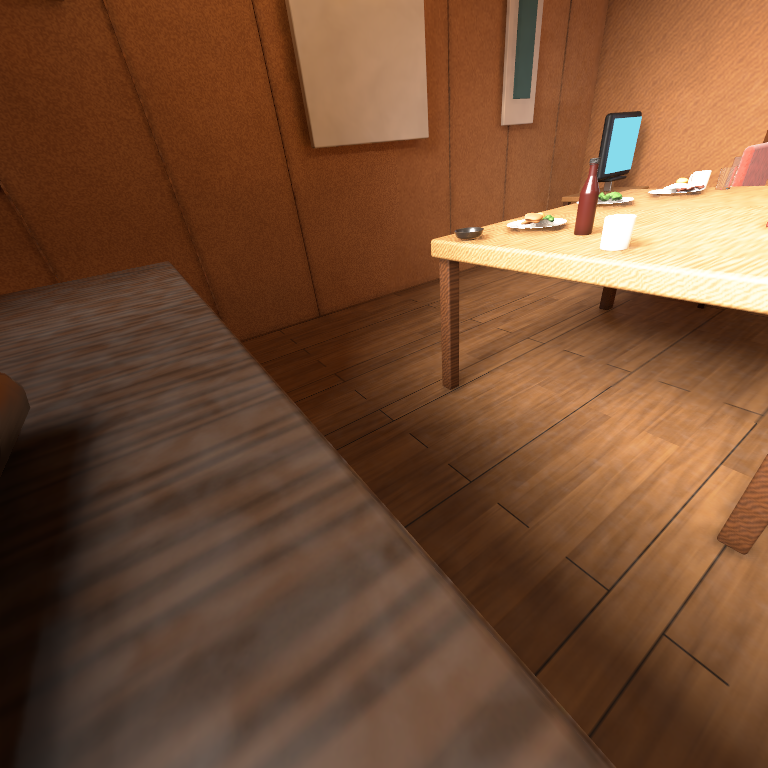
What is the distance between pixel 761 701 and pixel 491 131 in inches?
164.52

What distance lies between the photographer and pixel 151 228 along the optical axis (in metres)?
2.29

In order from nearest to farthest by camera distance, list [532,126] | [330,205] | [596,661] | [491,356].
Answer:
[596,661] → [491,356] → [330,205] → [532,126]

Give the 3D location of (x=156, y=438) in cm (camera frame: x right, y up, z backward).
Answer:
(-18.6, -4.4, -28.7)

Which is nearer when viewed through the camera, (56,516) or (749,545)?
(56,516)

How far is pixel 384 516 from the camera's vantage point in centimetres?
19.9

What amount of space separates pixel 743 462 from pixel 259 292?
296.0 centimetres

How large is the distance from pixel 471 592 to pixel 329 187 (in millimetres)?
2901

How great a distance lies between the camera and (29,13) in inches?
67.60

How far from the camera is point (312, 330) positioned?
2910 millimetres

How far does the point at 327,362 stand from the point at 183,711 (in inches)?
89.83

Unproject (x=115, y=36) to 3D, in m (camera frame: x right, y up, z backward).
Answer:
(-1.446, 1.872, -1.897)

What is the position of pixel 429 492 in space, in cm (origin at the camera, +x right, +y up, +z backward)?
(17.4, -41.4, -134.4)

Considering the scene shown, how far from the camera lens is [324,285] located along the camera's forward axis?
10.187 feet

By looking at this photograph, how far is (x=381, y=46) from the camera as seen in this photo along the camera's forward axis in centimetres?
251.9

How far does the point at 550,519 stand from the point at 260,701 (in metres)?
1.26

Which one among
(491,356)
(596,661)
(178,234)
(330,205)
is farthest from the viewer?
(330,205)

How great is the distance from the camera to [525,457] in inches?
56.80

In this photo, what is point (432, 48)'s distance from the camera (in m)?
2.85

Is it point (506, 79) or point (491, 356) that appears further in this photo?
point (506, 79)

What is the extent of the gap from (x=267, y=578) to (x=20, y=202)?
2.83 meters

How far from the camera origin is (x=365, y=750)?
11.9 cm
